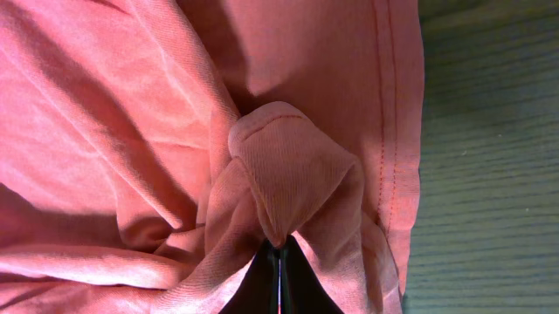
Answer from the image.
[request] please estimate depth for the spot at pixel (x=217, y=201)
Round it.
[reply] about 14 cm
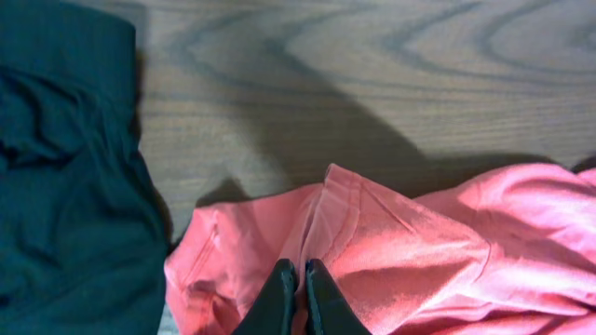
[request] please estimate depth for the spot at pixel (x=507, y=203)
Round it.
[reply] about 28 cm
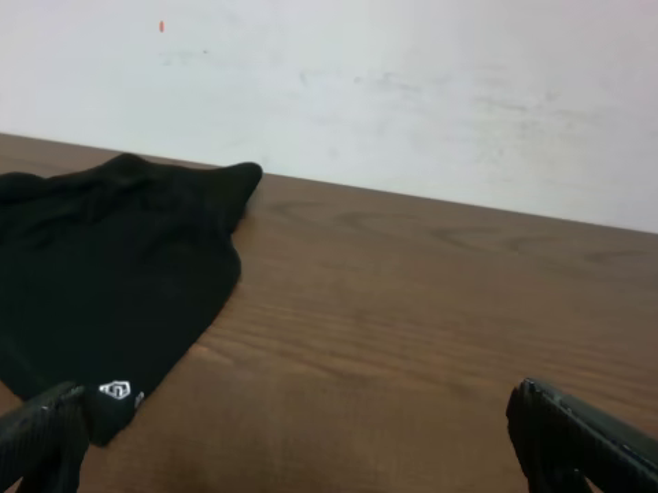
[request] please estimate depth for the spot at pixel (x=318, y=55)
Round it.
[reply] about 54 cm
